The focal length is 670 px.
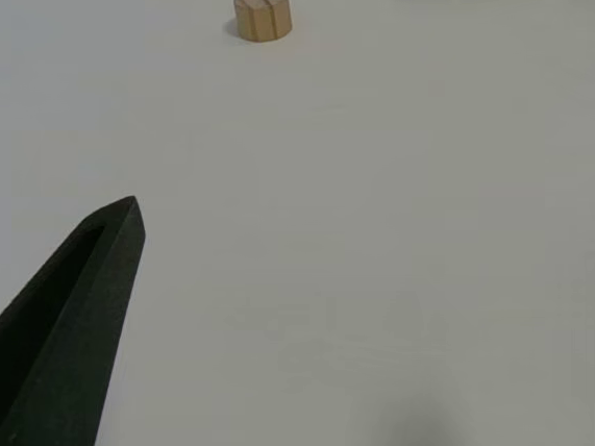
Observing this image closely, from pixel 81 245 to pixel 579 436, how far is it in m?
0.152

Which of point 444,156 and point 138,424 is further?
point 444,156

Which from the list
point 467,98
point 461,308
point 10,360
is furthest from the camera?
point 467,98

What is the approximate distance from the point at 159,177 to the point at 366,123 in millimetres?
101

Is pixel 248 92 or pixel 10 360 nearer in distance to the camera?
pixel 10 360

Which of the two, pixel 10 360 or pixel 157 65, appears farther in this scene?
pixel 157 65

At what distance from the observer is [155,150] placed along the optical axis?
1.096ft

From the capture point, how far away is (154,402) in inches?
8.67

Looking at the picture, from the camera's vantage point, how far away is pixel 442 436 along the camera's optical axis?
0.638 feet

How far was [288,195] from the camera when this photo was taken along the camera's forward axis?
293 millimetres

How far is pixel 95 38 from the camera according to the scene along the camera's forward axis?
43.8 cm

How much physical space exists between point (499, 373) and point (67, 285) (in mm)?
152

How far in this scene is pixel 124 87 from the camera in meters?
0.386

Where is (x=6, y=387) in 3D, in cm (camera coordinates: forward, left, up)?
(8.6, 3.6, -2.1)

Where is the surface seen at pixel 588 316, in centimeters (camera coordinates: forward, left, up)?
(22.0, -9.9, -3.2)

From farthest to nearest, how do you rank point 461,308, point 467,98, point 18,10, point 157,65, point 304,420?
point 18,10, point 157,65, point 467,98, point 461,308, point 304,420

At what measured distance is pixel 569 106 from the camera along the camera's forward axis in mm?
318

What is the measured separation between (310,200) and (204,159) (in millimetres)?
62

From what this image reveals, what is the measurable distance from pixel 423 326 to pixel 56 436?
162 millimetres

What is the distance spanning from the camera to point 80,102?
1.239 feet

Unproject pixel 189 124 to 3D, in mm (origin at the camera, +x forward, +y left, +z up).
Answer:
(347, 54, 49)

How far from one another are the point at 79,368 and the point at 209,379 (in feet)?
0.447

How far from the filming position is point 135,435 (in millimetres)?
211
